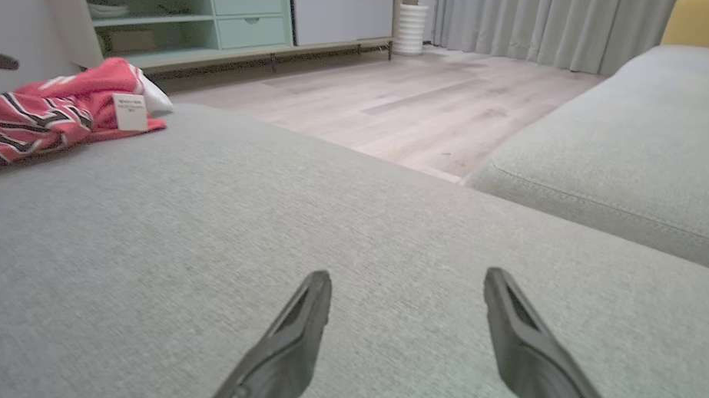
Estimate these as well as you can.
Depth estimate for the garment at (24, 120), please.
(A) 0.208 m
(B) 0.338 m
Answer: B
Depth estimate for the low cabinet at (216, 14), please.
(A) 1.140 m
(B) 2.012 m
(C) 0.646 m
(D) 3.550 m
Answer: B
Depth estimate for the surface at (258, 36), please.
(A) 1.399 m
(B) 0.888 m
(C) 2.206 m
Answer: C
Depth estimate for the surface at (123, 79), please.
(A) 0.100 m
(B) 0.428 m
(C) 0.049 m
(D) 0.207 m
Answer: B
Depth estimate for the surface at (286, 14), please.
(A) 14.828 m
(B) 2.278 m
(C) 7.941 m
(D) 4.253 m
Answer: B
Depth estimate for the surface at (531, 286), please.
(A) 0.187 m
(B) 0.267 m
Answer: A
